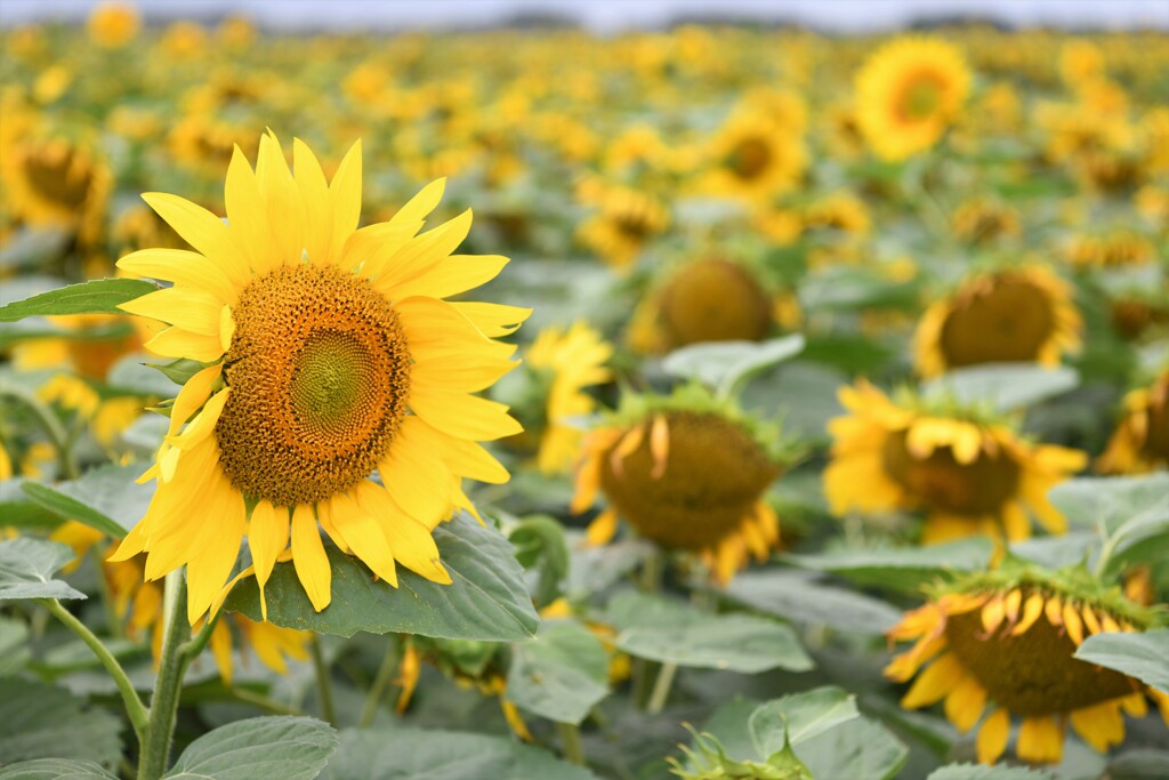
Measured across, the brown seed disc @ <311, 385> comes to 0.108 metres.
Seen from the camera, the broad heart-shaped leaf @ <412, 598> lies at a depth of 0.795 metres.
